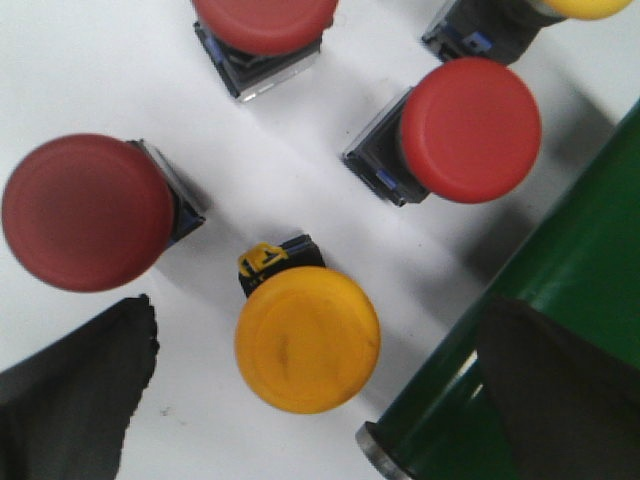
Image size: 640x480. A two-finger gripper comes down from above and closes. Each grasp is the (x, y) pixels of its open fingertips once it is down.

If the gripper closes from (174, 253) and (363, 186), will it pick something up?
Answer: No

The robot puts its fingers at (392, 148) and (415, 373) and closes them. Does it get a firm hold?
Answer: No

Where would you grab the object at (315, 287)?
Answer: [[205, 352], [387, 277]]

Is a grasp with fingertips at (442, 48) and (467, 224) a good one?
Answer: Yes

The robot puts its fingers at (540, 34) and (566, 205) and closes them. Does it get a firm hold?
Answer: No

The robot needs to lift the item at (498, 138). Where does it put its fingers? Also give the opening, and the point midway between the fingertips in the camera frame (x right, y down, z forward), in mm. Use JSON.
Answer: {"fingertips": [[410, 45], [454, 234]], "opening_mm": 62, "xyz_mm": [36, -24, 158]}

